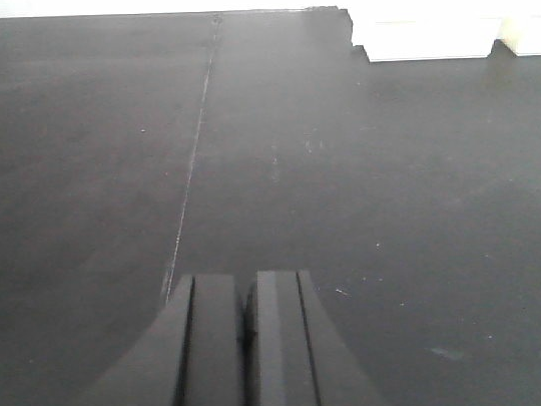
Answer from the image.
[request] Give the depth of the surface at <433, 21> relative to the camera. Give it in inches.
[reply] 20.2 in
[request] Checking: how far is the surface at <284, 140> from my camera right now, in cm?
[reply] 43.1 cm
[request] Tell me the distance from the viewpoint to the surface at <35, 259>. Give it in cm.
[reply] 32.1 cm
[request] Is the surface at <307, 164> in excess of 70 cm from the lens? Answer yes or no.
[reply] no
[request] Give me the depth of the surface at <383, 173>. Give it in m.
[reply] 0.390 m
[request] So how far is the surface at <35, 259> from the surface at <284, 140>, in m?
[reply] 0.219 m
